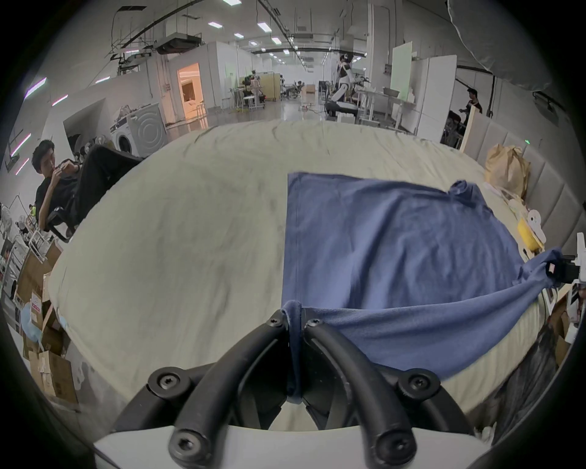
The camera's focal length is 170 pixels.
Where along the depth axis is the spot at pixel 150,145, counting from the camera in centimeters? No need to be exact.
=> Approximately 156 cm.
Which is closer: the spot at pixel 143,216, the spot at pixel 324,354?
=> The spot at pixel 324,354.
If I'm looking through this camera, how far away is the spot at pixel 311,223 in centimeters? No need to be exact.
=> Approximately 26 cm.
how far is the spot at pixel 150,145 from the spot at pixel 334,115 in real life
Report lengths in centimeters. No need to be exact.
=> Approximately 344 cm.
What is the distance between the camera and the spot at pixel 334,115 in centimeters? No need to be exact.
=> Approximately 309 cm.
